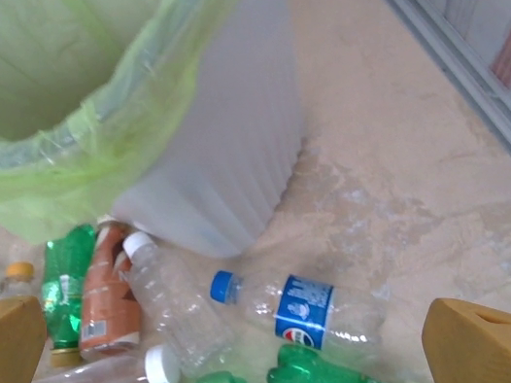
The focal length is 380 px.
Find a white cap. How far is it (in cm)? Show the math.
Pixel: (162, 368)
Edge pixels: (146, 373), (179, 362)
Span in pixels = sqrt((179 - 146)**2 + (373 - 362)**2) = 35 px
Actual span ~ 3.1 cm
Depth = focal length * actual span / span in pixels = 380 * 3.1 / 35 = 33.7 cm
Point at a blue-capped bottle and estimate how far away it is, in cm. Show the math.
Pixel: (323, 316)
Edge pixels: (210, 291), (379, 333)
Span in pixels = sqrt((379 - 210)**2 + (333 - 291)**2) = 174 px
Actual span ~ 15.4 cm
Depth = focal length * actual span / span in pixels = 380 * 15.4 / 174 = 33.6 cm
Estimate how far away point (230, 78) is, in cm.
21.8
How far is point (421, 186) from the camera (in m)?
0.393
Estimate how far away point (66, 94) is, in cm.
38.3
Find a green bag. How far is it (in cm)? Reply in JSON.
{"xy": [61, 51], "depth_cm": 36.7}
